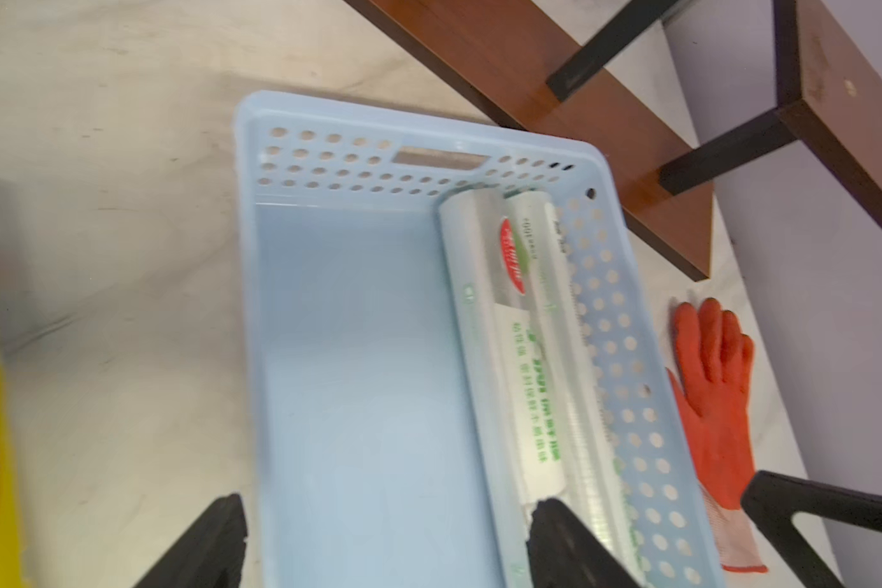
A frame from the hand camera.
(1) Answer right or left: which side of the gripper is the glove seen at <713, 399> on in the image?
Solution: right
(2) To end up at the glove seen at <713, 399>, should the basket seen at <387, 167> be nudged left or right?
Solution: right
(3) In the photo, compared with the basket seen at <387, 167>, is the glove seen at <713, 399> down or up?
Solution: down
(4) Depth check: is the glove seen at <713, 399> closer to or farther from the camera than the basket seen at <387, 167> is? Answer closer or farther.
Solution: farther
